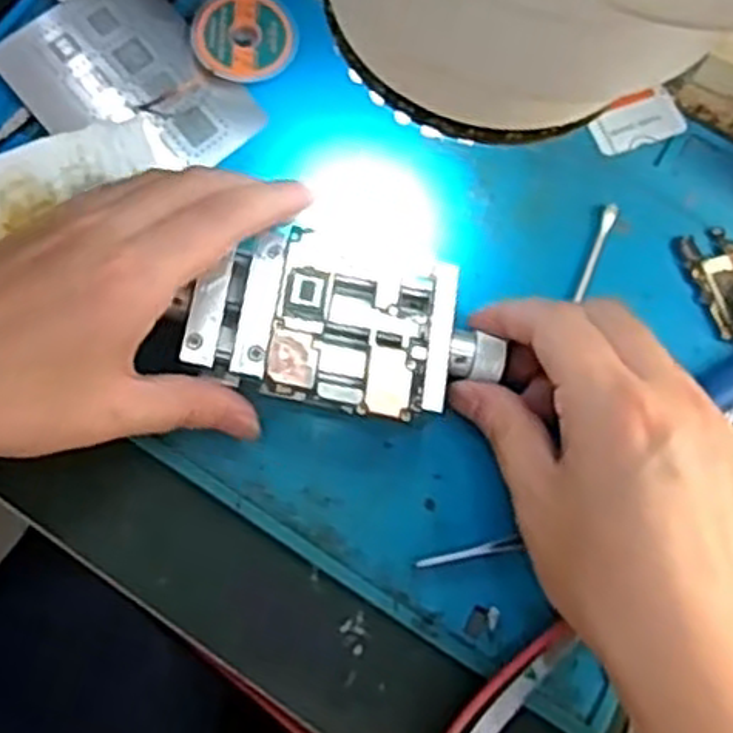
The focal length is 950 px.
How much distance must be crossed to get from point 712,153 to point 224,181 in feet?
0.74

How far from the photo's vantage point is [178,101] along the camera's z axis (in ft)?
1.28

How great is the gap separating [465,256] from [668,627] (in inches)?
6.33

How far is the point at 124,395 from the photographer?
31.6cm

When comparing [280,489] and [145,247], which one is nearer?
[145,247]

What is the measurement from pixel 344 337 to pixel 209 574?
0.10 metres

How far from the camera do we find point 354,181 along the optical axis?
39.4 centimetres

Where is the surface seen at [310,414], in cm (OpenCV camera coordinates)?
(-2.2, 1.7, 36.6)

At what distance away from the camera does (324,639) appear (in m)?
0.35

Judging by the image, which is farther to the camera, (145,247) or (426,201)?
(426,201)

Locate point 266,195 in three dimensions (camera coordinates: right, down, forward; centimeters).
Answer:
(-3.5, -6.0, 32.6)

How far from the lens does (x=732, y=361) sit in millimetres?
398

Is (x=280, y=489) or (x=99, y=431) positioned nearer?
(x=99, y=431)

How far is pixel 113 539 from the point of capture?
0.34 metres

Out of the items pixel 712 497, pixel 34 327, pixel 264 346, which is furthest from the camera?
pixel 264 346

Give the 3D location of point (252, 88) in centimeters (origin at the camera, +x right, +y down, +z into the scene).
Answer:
(-4.9, -12.0, 39.7)

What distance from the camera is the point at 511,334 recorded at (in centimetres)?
36.0

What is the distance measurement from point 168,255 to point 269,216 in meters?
0.04

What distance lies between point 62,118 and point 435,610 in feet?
0.79

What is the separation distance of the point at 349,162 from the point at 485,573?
17.1cm

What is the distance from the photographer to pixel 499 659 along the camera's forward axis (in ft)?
1.17

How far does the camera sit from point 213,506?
1.157 ft

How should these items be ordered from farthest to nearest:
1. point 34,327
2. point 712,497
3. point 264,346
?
point 264,346 → point 712,497 → point 34,327
